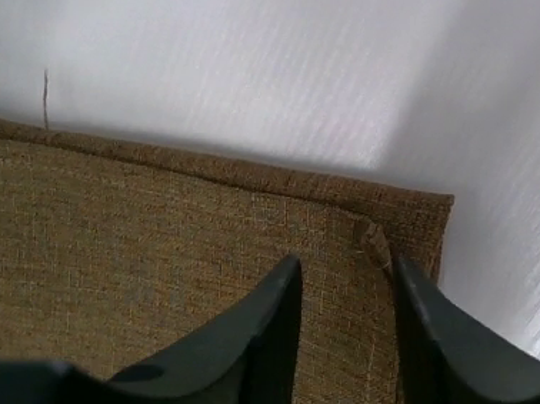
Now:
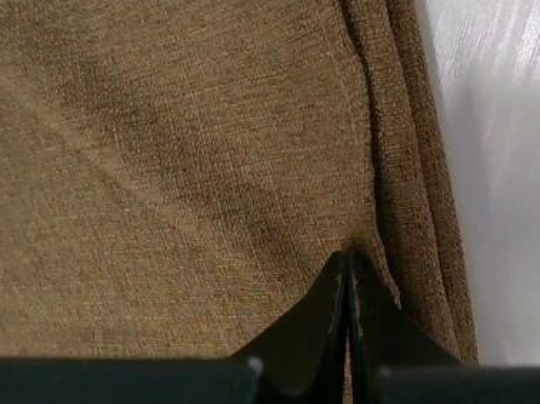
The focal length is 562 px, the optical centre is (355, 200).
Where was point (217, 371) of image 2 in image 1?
on the gripper
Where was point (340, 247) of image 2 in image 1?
moved
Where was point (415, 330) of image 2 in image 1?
on the gripper
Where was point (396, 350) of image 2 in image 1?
on the gripper
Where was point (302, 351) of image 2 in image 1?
on the gripper
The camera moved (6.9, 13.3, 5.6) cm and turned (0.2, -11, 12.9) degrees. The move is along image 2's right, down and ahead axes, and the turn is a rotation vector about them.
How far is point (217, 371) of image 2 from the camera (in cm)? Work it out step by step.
In image 1: it moves with the camera, so can't triangulate
Depth by eye ≈ 3.4 cm
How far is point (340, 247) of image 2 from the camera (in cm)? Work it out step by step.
In image 1: it moved, so can't triangulate
Depth by eye ≈ 14.7 cm
